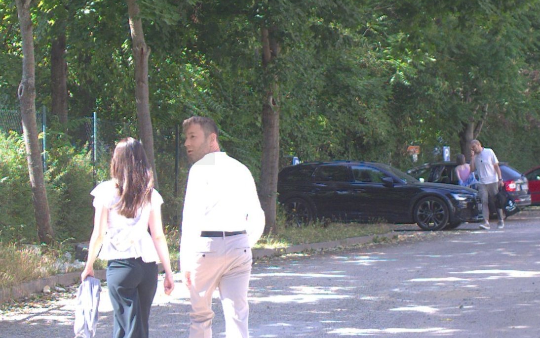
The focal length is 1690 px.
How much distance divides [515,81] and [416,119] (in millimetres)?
2786

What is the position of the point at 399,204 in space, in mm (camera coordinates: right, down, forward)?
(2702, 735, 35587)

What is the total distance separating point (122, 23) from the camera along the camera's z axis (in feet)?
90.0

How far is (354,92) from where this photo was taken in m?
40.5

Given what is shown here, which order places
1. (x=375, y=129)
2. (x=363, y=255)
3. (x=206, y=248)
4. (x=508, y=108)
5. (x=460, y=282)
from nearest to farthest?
1. (x=206, y=248)
2. (x=460, y=282)
3. (x=363, y=255)
4. (x=375, y=129)
5. (x=508, y=108)

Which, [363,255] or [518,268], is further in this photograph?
[363,255]

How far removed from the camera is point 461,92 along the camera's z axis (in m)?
44.6

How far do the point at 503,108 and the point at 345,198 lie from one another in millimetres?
12386

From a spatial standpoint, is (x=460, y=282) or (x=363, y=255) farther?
(x=363, y=255)

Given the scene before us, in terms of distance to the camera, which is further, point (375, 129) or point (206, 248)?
point (375, 129)

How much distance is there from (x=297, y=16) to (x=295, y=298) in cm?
827

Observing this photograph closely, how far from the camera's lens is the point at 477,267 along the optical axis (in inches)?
859

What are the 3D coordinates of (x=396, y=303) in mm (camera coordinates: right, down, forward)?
(1254, 1329, 16896)

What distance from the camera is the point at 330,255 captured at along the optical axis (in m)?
25.0

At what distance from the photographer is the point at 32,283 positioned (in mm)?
17944

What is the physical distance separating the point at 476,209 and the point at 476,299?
1790cm

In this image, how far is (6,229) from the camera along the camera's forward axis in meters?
20.9

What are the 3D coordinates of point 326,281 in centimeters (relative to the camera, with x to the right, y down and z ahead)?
(65, 131, 1985)

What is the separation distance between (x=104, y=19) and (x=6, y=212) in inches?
213

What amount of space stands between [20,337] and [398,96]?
2708 cm

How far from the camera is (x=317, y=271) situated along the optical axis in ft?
71.8

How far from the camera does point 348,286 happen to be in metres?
19.1

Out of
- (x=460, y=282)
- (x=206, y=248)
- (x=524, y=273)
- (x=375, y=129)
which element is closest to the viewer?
(x=206, y=248)
